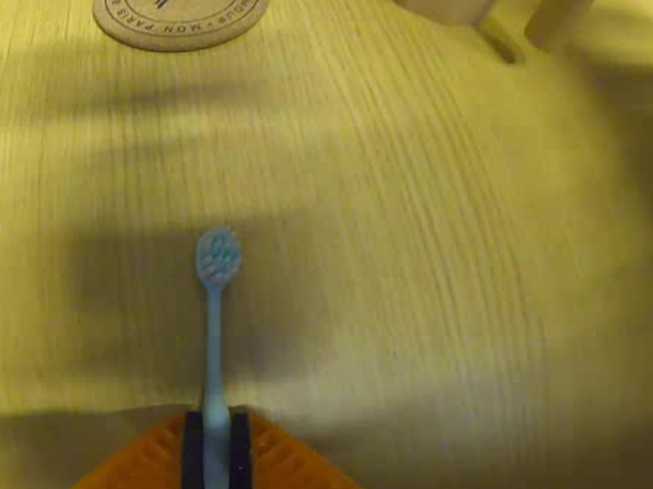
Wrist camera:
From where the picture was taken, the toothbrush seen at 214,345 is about 15.0 centimetres away.
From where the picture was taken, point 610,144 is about 23.8 centimetres away.
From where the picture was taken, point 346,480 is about 10.4 centimetres away.
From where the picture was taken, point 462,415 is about 16.9 centimetres away.
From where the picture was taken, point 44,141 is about 16.2 centimetres away.
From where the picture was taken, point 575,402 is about 18.5 centimetres away.
